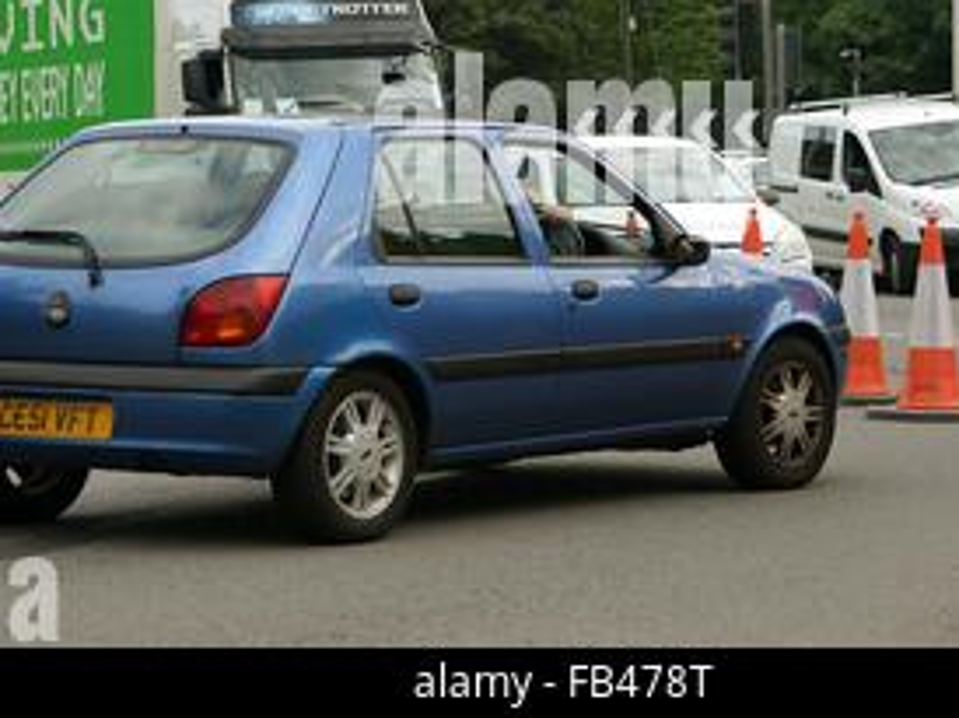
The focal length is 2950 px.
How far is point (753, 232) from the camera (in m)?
20.500
